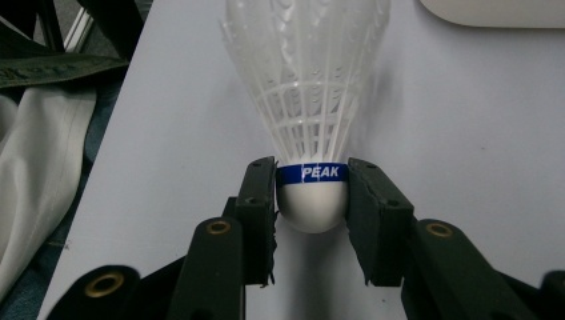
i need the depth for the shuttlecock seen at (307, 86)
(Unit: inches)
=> 3 in
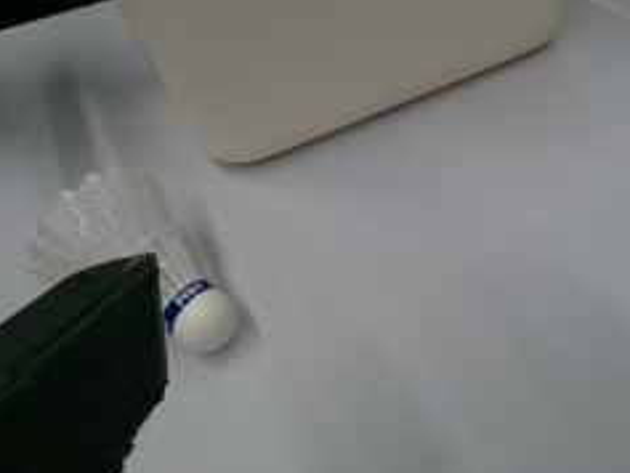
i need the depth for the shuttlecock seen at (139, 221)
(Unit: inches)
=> 9 in
